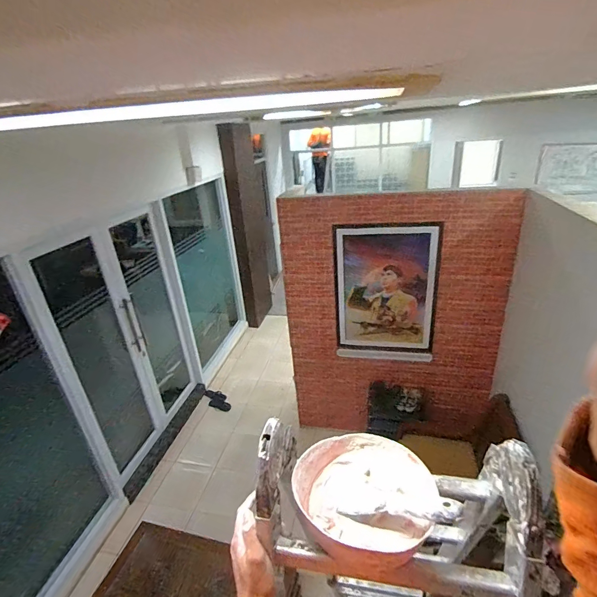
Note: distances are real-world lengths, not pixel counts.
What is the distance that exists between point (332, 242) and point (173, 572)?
94.02 inches

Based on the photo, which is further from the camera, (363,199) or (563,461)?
(363,199)

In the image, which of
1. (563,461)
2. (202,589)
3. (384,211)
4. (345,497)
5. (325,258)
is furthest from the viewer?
(325,258)

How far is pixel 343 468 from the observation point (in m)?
0.65

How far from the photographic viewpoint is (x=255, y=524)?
53.0cm

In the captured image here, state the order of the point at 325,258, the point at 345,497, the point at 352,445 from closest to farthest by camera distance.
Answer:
the point at 345,497 < the point at 352,445 < the point at 325,258

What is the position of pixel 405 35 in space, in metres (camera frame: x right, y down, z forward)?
(0.254, -0.626, 0.857)

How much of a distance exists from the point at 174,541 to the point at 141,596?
336mm

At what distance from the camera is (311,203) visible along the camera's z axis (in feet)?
8.87

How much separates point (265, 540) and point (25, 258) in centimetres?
263.0

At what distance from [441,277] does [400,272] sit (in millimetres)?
302

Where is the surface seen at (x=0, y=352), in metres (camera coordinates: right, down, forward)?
(-1.838, 0.335, 2.220)

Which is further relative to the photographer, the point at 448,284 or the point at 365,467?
the point at 448,284

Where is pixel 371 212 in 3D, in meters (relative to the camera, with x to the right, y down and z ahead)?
(0.543, -0.642, 2.669)

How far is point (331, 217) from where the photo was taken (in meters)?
2.74

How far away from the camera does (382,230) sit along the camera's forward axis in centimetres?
271.7

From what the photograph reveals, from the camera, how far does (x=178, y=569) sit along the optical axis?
2.13 metres

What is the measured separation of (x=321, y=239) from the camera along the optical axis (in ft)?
9.30

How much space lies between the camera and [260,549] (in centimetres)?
51.3

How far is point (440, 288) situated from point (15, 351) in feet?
9.82

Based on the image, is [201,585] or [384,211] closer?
[201,585]

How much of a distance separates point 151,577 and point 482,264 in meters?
2.86

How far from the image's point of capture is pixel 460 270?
103.26 inches
